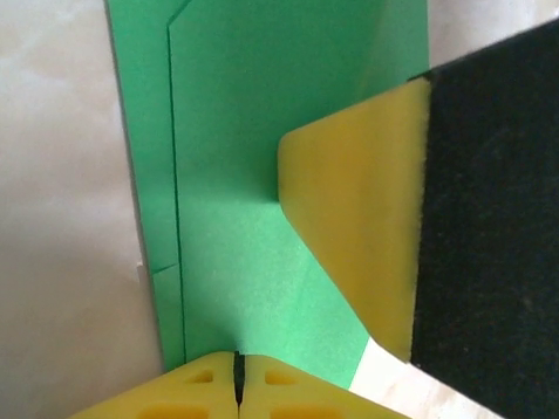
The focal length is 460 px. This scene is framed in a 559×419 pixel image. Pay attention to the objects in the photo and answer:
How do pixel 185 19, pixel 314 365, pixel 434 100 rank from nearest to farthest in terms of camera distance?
pixel 434 100 < pixel 185 19 < pixel 314 365

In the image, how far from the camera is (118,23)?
0.223 ft

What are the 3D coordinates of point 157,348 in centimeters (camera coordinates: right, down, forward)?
(-2.2, 2.5, 8.2)

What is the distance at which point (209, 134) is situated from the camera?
81 mm

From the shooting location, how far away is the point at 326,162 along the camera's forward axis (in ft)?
0.228

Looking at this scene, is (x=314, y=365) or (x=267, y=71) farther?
(x=314, y=365)

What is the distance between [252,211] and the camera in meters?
0.091

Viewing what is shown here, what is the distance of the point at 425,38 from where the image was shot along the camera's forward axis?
13.2cm

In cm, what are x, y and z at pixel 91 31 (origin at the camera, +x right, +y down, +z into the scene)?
(-2.8, -2.7, 6.6)

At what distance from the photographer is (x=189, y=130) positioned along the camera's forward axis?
3.10 inches

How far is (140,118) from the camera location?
73 millimetres

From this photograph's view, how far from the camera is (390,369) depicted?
14.7 cm

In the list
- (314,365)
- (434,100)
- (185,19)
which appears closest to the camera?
(434,100)

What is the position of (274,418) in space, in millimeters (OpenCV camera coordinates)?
(-1, 32, 71)

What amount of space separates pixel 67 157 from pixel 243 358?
0.049m

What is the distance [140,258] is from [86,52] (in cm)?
3.4

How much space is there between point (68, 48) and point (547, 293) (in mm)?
68

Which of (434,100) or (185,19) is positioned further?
(185,19)

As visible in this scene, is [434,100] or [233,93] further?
[233,93]

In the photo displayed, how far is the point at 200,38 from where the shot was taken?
78 millimetres

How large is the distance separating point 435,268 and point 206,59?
51 millimetres
